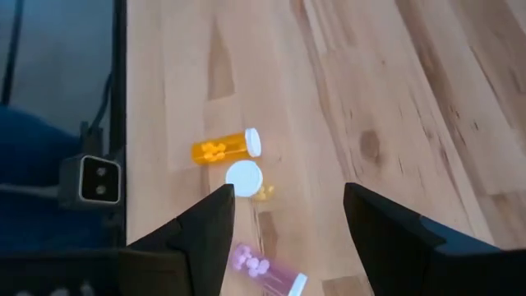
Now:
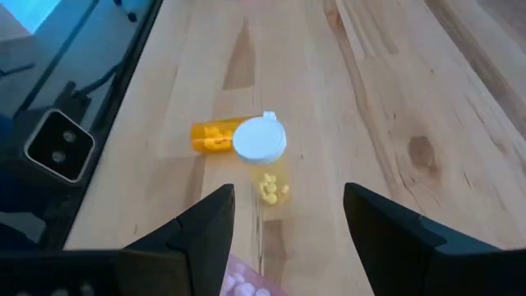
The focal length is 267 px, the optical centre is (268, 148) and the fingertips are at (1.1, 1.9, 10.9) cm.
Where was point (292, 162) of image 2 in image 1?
[273, 165]
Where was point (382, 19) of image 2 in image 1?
[342, 0]
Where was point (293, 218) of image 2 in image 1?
[279, 209]
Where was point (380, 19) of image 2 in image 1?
[341, 1]
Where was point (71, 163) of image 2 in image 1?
[110, 190]
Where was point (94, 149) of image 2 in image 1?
[121, 171]
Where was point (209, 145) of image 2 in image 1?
[209, 158]
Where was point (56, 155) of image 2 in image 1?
[98, 189]
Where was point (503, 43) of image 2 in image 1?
[446, 23]
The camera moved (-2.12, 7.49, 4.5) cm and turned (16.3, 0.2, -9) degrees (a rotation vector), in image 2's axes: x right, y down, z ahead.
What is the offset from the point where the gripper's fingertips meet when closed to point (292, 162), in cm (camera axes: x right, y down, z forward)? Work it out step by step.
In image 1: (273, 165)
Lens distortion: small
Corrected for the turn = (273, 165) rotated by (-16.3, -0.2, 9) degrees = (263, 245)
Parallax in y = 245 - 162 = 83 px
Pixels from centre = 245 - 148 = 97 px
Depth = (focal length · move down - pixels from centre · move ahead) / parallax = (267 · 7.49 - 97 · 4.5) / 83 = (1999.83 - 436.5) / 83 = 1563.33 / 83 = 18.8 cm
Right of the camera = (x - centre x) · depth / focal length = (292 - 268) · 18.8 / 267 = 1.7 cm
Down from the camera = (y - centre y) · depth / focal length = (162 - 148) · 18.8 / 267 = 1.0 cm
Offset = (right, down, depth) - fingertips = (1.7, 1.0, 18.8) - (1.1, 1.9, 10.9) = (0.6, -0.9, 7.9) cm
Is that point where the fingertips would close? no
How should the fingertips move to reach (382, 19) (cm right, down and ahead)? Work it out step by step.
In image 1: (342, 0)
Lens distortion: small
Corrected for the turn = (342, 0) rotated by (-16.3, -0.2, 9) degrees = (348, 99)
Parallax in y = 99 - 19 = 80 px
Pixels from centre = 99 - 148 = -49 px
Depth = (focal length · move down - pixels from centre · move ahead) / parallax = (267 · 7.49 - (-49) · 4.5) / 80 = (1999.83 - (-220.5)) / 80 = 2220.33 / 80 = 27.8 cm
Right of the camera ≈ 12.0 cm
Down from the camera ≈ -13.6 cm
Offset = (right, down, depth) - fingertips = (12.0, -13.6, 27.8) - (1.1, 1.9, 10.9) = (10.9, -15.5, 16.9) cm
Is that point where the fingertips would close? no
